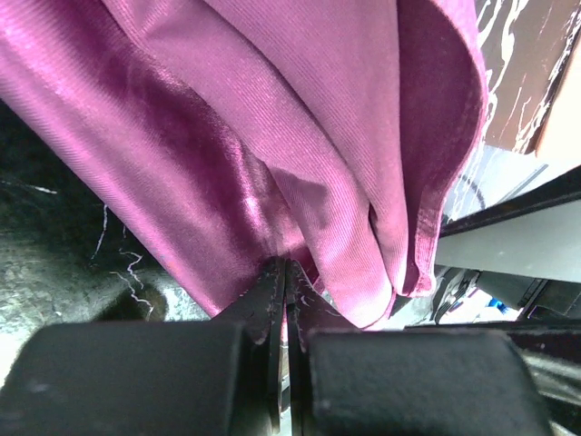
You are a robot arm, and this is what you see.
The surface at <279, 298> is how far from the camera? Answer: The camera is 10.1 cm from the surface at <279, 298>.
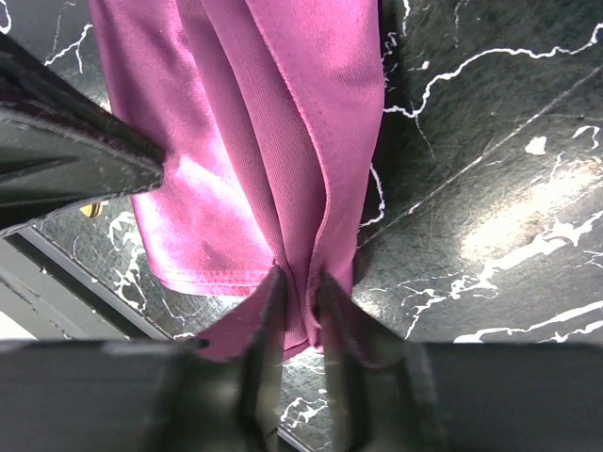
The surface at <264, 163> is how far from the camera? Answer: The camera is 12.2 cm from the surface at <264, 163>.
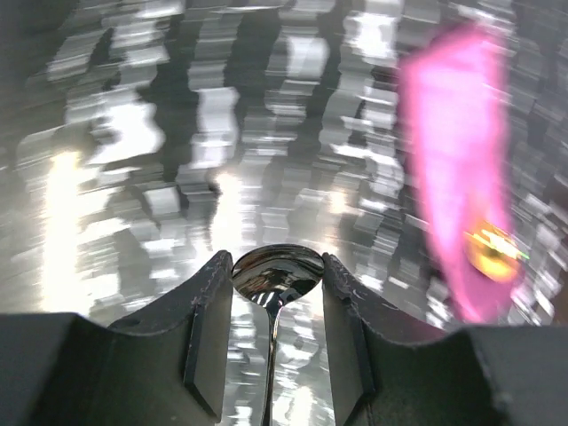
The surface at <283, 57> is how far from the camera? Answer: The camera is 23.8 cm from the surface at <283, 57>.
